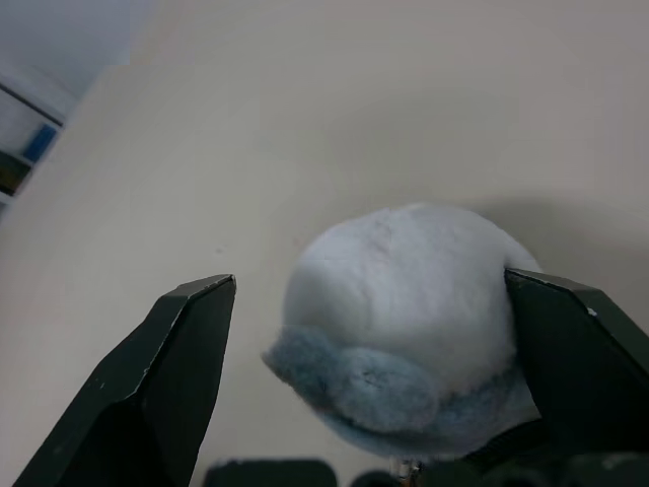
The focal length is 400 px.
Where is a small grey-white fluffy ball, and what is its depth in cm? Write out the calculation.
Position in the image: (405, 305)
Edges: (399, 457), (403, 207)
Size in the image = √((403 − 399)² + (457 − 207)²) = 250 px
Real size ≈ 5.7 cm
Depth = focal length × real size / size in the image = 400 × 5.7 / 250 = 9.1 cm
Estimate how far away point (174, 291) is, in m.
0.085
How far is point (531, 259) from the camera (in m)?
0.105
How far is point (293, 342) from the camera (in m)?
0.083
